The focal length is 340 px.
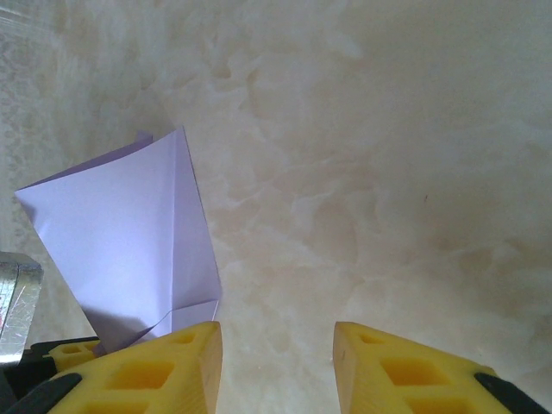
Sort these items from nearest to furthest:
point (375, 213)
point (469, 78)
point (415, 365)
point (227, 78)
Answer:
point (415, 365) < point (469, 78) < point (375, 213) < point (227, 78)

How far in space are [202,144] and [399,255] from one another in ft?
0.386

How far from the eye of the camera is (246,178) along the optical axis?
0.162 metres

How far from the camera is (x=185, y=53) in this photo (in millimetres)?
188

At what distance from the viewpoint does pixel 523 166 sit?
0.300 feet

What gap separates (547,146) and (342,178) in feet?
0.201

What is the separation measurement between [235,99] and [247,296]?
0.315 ft

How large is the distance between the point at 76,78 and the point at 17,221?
0.276 m

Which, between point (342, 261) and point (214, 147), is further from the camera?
point (214, 147)

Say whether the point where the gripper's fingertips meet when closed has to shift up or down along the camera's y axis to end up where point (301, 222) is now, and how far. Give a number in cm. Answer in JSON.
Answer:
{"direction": "up", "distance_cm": 3.1}

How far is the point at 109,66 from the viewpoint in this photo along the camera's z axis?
0.250 m

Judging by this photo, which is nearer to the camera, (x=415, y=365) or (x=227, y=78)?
(x=415, y=365)

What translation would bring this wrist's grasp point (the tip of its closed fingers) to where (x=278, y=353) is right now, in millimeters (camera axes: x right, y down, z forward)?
(0, 30, 62)

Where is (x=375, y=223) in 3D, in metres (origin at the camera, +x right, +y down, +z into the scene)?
(0.035, 0.005, 0.121)

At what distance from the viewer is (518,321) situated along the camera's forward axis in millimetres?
94

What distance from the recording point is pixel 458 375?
0.063 meters

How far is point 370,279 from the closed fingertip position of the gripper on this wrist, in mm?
46

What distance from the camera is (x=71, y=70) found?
0.301 m

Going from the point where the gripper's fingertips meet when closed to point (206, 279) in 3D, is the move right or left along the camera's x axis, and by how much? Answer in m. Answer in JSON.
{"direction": "left", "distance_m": 0.039}

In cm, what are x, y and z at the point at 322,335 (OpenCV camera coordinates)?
(1.9, 5.1, 13.8)

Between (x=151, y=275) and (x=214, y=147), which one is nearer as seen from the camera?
(x=214, y=147)

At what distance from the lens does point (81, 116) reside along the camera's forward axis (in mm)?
291

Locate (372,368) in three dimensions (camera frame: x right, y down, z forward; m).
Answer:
(0.019, 0.031, 0.066)

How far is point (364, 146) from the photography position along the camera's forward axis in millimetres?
122

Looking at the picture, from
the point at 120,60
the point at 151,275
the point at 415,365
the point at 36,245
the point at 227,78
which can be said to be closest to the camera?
the point at 415,365

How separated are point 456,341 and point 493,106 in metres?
0.071
